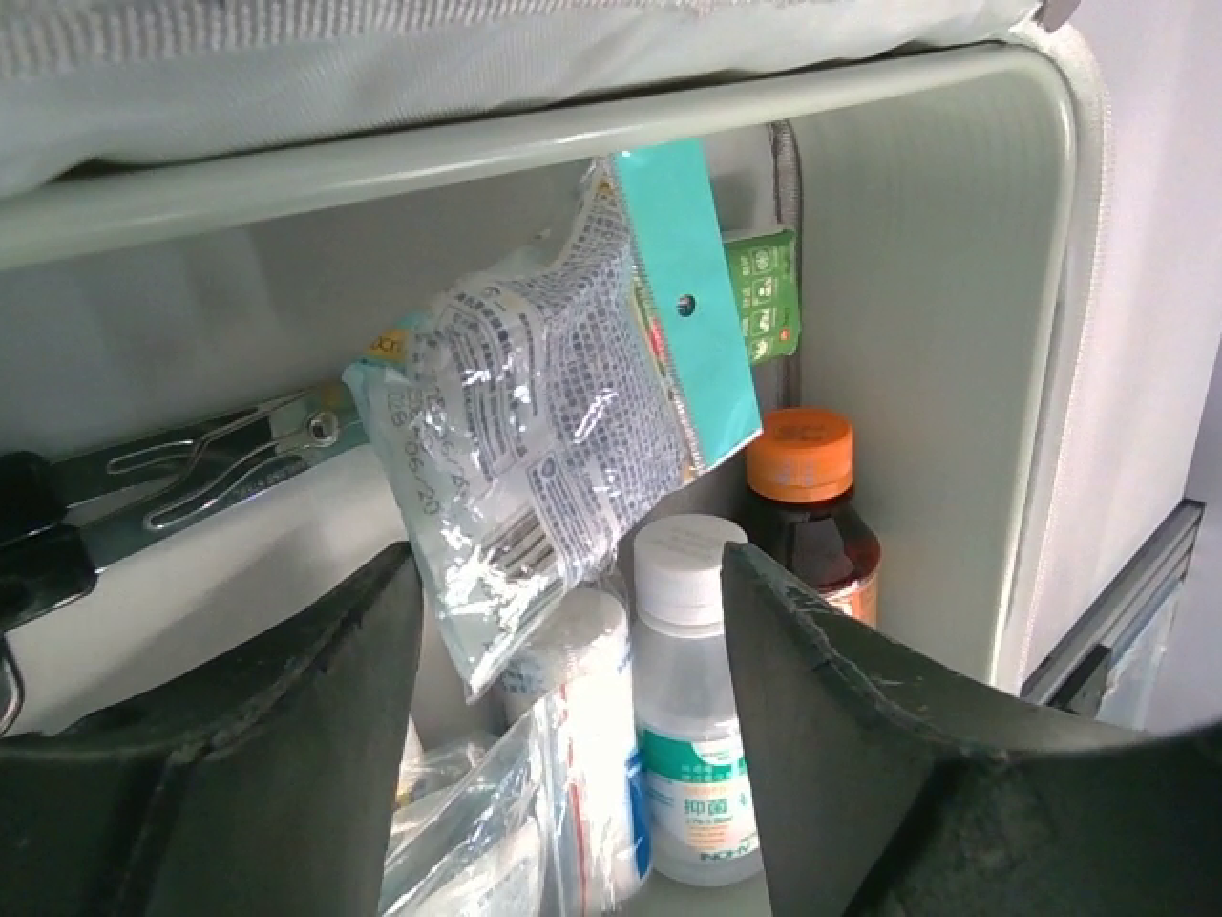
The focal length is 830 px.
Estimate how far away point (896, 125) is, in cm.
19.1
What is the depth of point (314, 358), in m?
0.151
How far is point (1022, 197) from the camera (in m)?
0.180
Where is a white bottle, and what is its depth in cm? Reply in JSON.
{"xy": [697, 784], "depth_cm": 21.2}
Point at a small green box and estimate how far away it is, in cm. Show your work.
Location: (758, 253)
Edge pixels: (759, 235), (774, 358)
Span in pixels = √((774 - 759)² + (358 - 235)²) = 124 px
Physical span ≈ 3.1 cm
Distance = focal length · physical span / span in pixels = 830 · 3.1 / 124 = 20.8 cm
